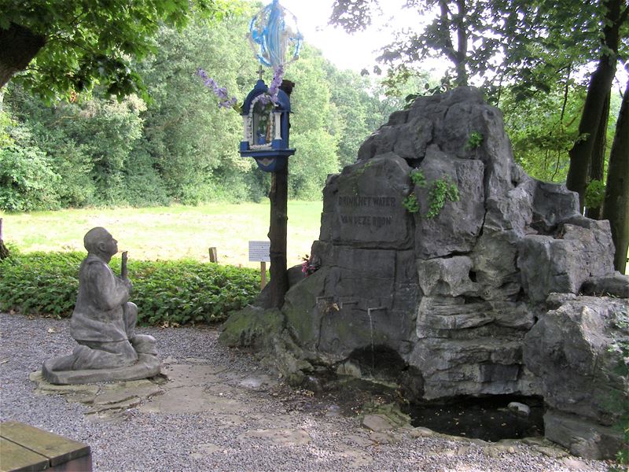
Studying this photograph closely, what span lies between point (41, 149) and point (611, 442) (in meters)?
27.9

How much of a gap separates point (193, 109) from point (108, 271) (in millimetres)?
27577

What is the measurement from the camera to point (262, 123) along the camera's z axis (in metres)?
8.52

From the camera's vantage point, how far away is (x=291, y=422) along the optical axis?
19.8 feet

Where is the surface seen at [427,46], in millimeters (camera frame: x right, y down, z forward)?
(2198, -3683, 10992)

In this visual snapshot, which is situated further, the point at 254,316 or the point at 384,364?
the point at 254,316

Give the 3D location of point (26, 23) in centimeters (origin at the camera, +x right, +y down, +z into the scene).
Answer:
(-312, -231, 612)

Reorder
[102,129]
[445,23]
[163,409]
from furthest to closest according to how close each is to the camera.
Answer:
[102,129]
[445,23]
[163,409]

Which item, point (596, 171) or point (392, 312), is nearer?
point (392, 312)

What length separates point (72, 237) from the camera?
20.9 m

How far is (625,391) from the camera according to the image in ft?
15.6

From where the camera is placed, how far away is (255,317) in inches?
345

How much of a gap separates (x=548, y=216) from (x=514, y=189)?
27.4 inches

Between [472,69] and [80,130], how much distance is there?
77.7 ft

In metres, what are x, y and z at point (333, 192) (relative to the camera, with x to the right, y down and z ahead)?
(0.27, -0.61, 7.86)

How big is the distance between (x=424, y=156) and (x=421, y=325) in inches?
89.8

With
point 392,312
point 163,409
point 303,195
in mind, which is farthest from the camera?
point 303,195

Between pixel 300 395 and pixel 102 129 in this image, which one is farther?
pixel 102 129

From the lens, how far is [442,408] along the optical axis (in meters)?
6.74

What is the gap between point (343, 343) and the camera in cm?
756

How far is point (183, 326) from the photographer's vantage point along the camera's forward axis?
33.3 ft

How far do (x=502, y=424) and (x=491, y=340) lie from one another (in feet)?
3.29

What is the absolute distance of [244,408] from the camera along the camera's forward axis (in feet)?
20.9
